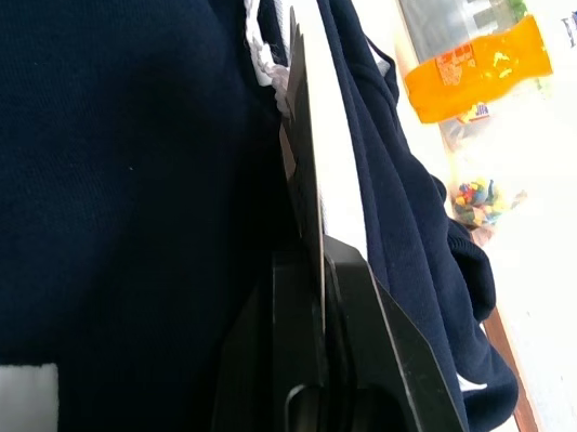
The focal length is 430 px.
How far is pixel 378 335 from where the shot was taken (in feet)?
0.212

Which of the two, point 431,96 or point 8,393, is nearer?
point 8,393

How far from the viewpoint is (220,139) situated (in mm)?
107

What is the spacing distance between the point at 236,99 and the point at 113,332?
0.222 feet

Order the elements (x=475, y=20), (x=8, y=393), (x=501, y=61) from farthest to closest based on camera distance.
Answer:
(x=475, y=20) > (x=501, y=61) > (x=8, y=393)

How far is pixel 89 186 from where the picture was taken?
0.264 ft

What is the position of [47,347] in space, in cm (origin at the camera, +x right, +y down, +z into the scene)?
(-4.1, 2.2, 7.0)

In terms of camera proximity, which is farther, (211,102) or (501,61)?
(501,61)

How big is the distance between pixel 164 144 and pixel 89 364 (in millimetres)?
48

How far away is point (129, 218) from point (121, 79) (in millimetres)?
31

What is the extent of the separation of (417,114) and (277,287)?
435 millimetres

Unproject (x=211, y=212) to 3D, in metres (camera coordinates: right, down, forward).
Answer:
(-0.018, -0.001, 0.100)

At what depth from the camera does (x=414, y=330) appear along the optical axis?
0.068m

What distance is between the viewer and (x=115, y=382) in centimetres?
7.4

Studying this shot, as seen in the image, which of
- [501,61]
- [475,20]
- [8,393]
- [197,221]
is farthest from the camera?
[475,20]

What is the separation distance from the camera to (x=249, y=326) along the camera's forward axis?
0.216ft

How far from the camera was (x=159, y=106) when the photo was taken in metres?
0.096

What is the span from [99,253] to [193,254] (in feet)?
0.067

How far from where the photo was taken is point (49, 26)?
0.270 ft

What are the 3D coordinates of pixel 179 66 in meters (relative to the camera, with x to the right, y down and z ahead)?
(-0.026, -0.036, 0.101)

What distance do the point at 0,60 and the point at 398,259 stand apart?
11.6 centimetres

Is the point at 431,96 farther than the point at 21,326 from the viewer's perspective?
Yes

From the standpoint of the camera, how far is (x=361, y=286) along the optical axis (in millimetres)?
71
